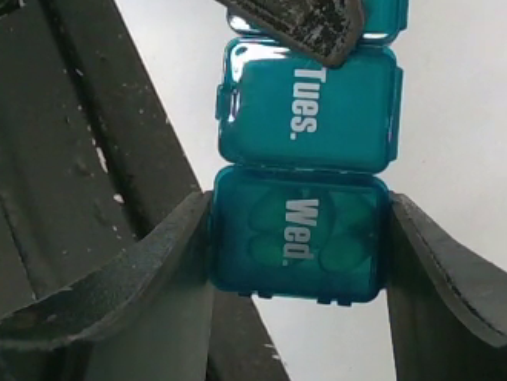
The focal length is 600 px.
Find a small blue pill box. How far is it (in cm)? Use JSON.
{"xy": [300, 235], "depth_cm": 13.6}
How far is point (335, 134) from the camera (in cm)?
13.5
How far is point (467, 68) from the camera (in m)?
0.347
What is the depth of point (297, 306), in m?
0.318
